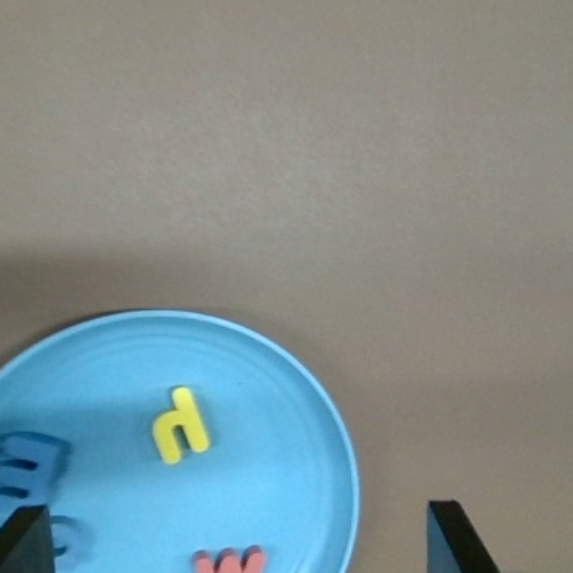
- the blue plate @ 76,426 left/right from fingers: left by 86mm
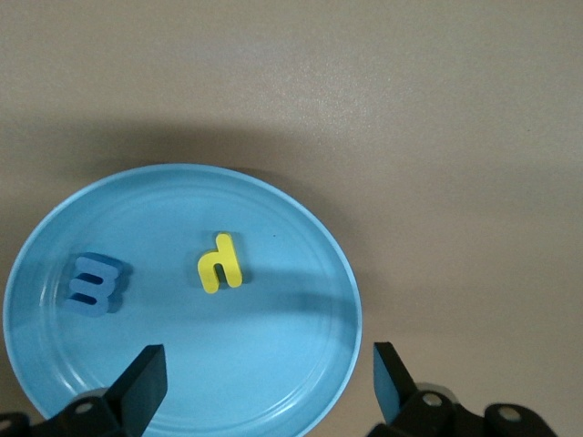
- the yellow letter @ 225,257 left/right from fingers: left by 28mm
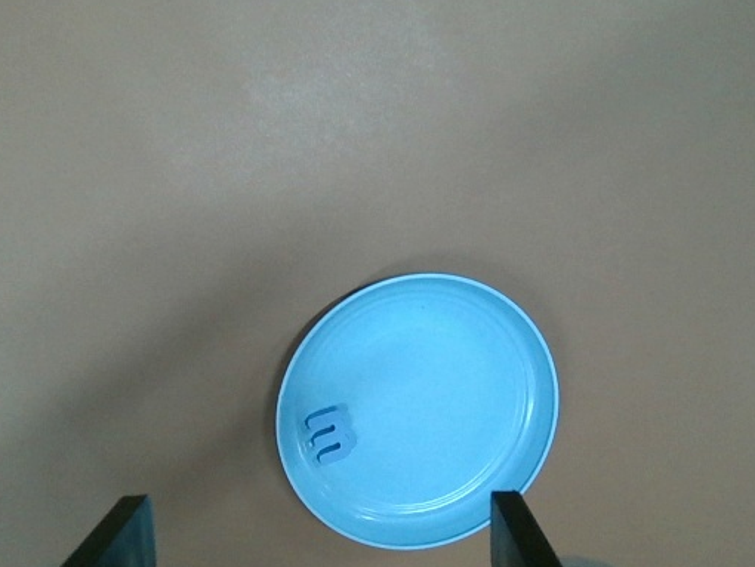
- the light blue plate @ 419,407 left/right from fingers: right by 55mm
